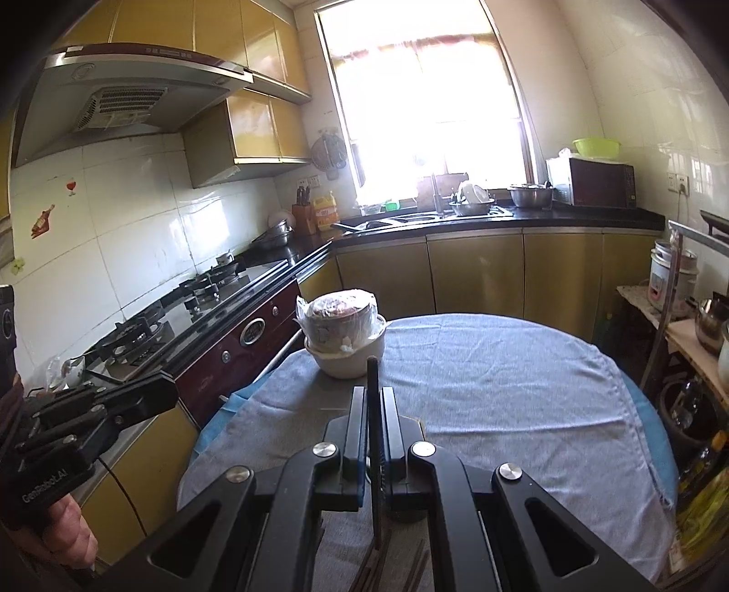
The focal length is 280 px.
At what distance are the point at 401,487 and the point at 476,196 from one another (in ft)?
4.656

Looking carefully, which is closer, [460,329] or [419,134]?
[460,329]

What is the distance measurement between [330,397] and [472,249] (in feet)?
2.926

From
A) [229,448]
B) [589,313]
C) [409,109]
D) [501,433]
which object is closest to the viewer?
[501,433]

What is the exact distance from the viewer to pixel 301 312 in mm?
590

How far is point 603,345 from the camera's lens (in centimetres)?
106.1

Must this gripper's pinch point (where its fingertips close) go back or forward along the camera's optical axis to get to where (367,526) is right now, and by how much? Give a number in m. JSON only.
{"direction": "forward", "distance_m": 0.167}

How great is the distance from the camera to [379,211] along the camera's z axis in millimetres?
1708

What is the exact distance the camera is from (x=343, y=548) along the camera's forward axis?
0.884 ft

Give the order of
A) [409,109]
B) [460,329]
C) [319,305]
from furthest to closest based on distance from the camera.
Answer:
1. [409,109]
2. [460,329]
3. [319,305]

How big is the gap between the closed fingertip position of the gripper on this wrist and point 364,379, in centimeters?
46.7

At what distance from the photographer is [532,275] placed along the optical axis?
3.559 feet

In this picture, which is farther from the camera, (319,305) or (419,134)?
(419,134)

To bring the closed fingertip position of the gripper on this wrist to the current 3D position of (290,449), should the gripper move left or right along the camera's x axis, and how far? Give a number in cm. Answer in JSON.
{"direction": "left", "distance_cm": 14.2}

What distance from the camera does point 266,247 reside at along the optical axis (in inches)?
57.60

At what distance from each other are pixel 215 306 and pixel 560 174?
1.642 meters

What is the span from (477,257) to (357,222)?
2.723 feet

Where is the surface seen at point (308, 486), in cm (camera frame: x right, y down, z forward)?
(-1.6, 4.4, 6.4)

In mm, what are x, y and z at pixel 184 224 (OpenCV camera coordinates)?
(-867, -454, 1043)

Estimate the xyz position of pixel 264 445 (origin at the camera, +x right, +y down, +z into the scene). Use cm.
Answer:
(-19.6, 23.2, 46.0)

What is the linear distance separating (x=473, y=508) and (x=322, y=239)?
143.8 centimetres

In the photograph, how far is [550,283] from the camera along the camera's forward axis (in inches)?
42.24

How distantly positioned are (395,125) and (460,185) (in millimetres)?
649

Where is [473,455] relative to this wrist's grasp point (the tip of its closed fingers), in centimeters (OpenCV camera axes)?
(15.3, 16.4, 23.4)

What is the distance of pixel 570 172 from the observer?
0.943 m

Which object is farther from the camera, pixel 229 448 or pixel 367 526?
pixel 229 448

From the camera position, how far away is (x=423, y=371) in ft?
1.867
